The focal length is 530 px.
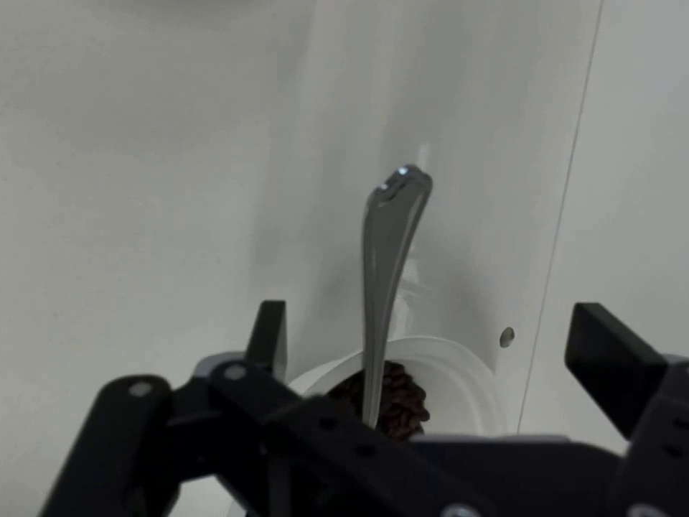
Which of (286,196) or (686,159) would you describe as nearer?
(286,196)

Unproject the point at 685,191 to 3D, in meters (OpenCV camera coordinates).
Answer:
(0.180, -0.036, 0.286)

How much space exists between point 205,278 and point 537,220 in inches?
8.51

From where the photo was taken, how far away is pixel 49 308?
0.601ft

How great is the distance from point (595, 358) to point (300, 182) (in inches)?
5.43

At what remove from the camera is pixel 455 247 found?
0.295 meters

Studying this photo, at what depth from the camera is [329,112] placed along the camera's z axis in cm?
23.6

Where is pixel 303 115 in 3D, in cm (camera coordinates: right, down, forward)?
(-1.8, -6.2, 22.9)

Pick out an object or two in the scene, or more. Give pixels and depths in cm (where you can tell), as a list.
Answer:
- silver spoon (386, 259)
- small white bowl (474, 388): 28.6 cm

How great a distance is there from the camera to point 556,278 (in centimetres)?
34.5

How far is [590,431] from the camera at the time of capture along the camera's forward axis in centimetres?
32.1

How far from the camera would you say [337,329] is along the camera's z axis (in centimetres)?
25.7

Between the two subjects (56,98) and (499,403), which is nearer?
(56,98)

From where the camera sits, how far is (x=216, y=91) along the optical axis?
0.674 feet

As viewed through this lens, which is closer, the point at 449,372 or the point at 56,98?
the point at 56,98

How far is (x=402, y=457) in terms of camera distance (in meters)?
0.082

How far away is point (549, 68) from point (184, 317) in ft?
0.832

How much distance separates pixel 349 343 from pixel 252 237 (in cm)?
7.8
